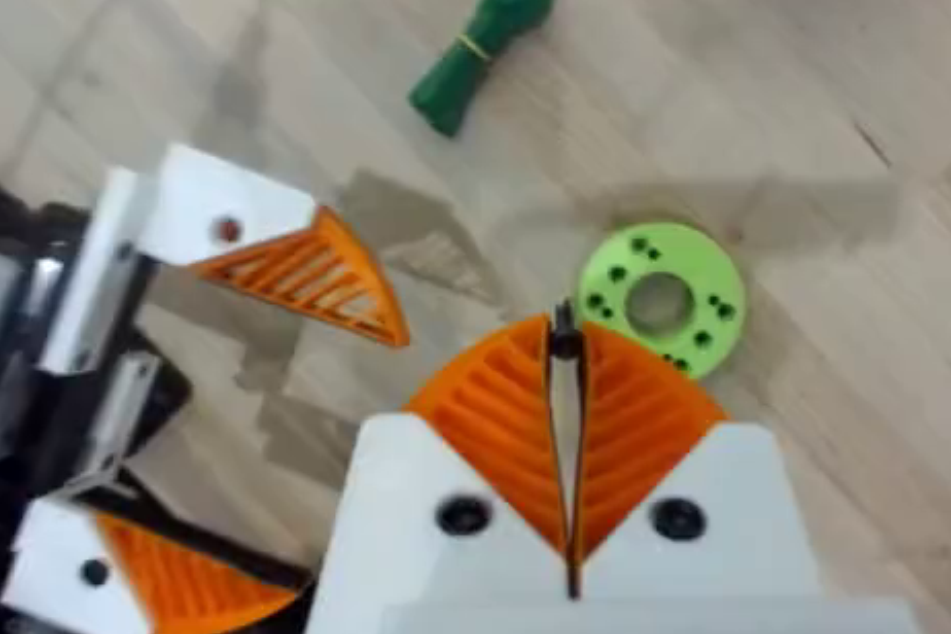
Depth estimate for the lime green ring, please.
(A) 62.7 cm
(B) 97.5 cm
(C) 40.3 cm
C
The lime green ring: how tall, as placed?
1.9 cm
